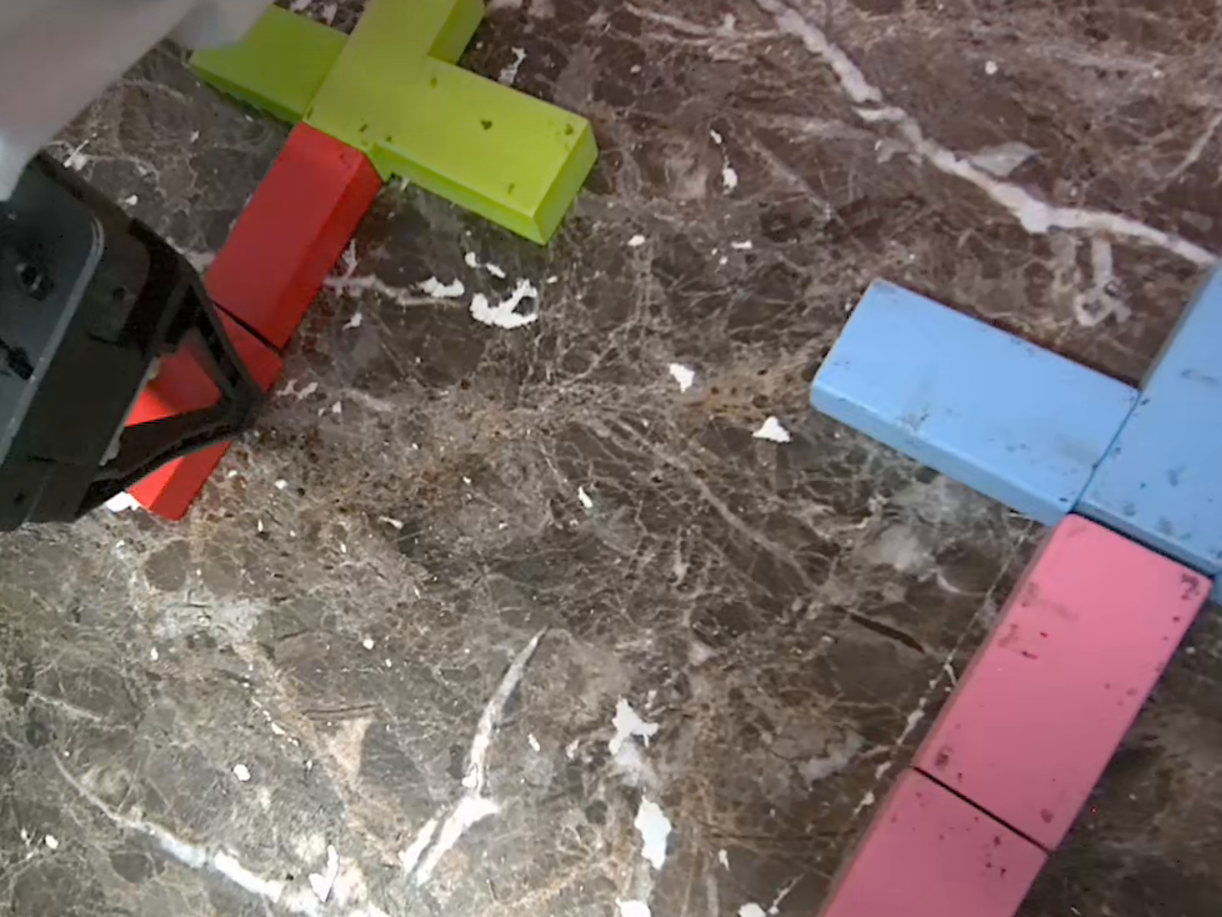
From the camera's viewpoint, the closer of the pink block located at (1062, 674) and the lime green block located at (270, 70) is the pink block.
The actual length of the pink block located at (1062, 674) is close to 6.0 cm.
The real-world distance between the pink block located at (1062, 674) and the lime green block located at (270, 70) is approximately 27.8 cm.
